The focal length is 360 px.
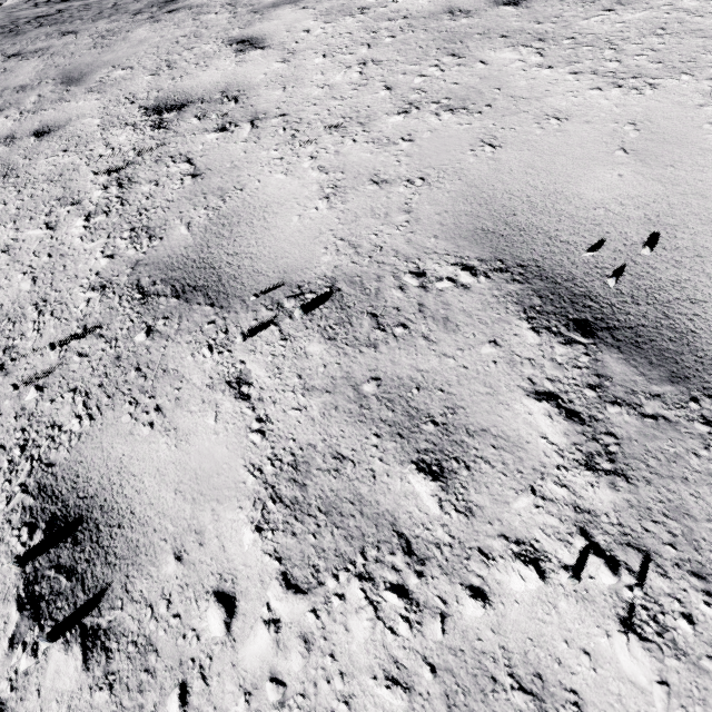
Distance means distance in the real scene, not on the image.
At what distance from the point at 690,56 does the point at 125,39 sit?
6.49 meters

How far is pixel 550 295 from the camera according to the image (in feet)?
4.25

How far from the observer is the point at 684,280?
123 centimetres

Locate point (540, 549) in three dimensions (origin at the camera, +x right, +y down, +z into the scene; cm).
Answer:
(48, 50, 92)

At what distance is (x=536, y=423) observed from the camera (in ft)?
3.54

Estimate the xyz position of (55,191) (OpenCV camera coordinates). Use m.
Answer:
(-2.19, -1.20, 2.60)

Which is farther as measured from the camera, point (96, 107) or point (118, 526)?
point (96, 107)

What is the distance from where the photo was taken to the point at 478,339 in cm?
126

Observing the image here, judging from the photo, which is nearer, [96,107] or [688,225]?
[688,225]

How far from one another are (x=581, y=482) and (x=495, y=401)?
311 mm

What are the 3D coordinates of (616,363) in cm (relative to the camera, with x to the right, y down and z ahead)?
(83, 2, 113)

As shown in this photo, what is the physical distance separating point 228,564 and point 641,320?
1.53 metres

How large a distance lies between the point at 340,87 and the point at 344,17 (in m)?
1.28

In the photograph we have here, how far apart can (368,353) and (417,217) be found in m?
0.74

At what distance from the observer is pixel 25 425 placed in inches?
58.6

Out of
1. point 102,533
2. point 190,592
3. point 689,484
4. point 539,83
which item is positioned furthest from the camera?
point 539,83

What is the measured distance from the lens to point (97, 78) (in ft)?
12.4

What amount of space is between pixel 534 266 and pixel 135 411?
5.49 feet

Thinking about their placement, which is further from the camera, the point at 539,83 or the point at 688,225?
the point at 539,83

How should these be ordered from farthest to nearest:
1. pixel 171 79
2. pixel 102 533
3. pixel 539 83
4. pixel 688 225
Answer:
pixel 171 79 → pixel 539 83 → pixel 688 225 → pixel 102 533

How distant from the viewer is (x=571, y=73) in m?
2.00

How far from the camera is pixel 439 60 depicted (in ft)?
7.71

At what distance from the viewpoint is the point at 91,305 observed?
183 centimetres
